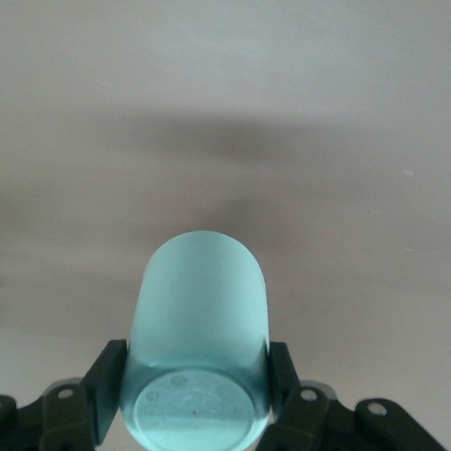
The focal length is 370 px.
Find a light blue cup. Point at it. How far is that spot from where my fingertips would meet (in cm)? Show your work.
Where the fingertips would meet: at (200, 359), depth: about 16.4 cm
Light blue cup: at (195, 395), depth: about 12.6 cm
Ahead = object depth - fingertip depth = 12.6 - 16.4 = -3.8 cm
Right of the fingertips: about 0.1 cm
Down from the fingertips: about -0.1 cm
Distance = sqrt(ahead^2 + right^2 + down^2) = sqrt((-3.8)^2 + 0.1^2 + (-0.1)^2) = 3.8 cm
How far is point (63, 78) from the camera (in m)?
0.32
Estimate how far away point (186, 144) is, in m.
0.33
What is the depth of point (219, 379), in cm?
12.3
